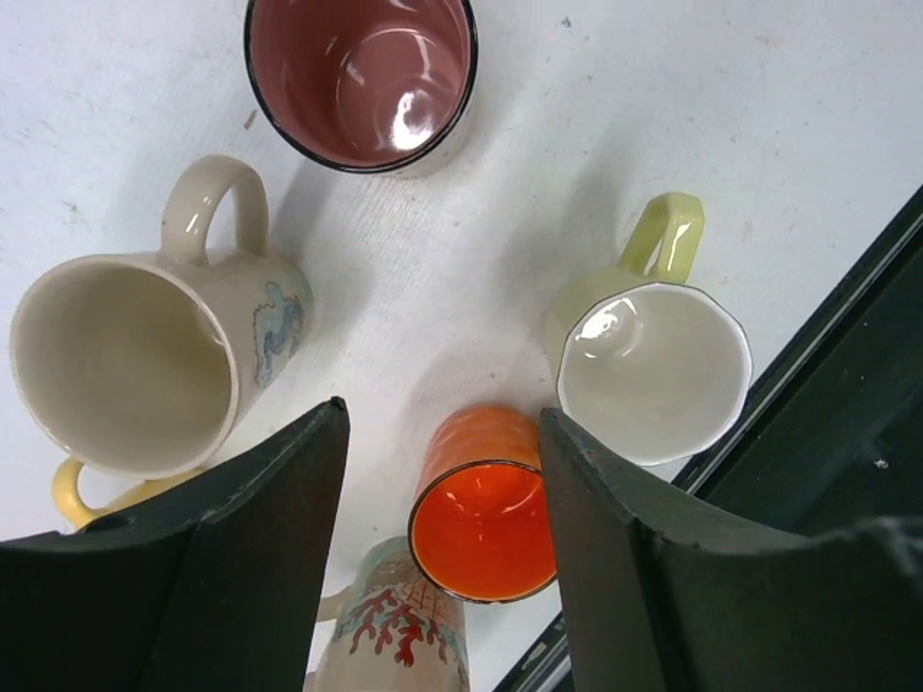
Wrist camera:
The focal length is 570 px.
<question>Which would be the incorrect pick if the instruction was 'take the one on the left in this view', the yellow-green mug at (78, 512) or the orange mug at (479, 532)?</question>
<answer>the orange mug</answer>
<question>From which side should air be blown at the blue drawing to move it away from the photo's middle, left or right?</question>
<answer>right</answer>
<question>Which way should I slide the crop box to centre the blue drawing, right or left?</question>
<answer>left</answer>
<question>To bring the yellow-green mug at (78, 512) to the middle of the view, should the viewport pan right or left?</question>
<answer>left</answer>
<question>Of the tan mug at (146, 352) or the orange mug at (479, 532), which one would someone be wrong to call the one on the right in this photo?</question>
<answer>the tan mug</answer>
<question>Would a small pan to the left move the tan mug at (146, 352) closer to the edge of the picture?</question>
<answer>no</answer>
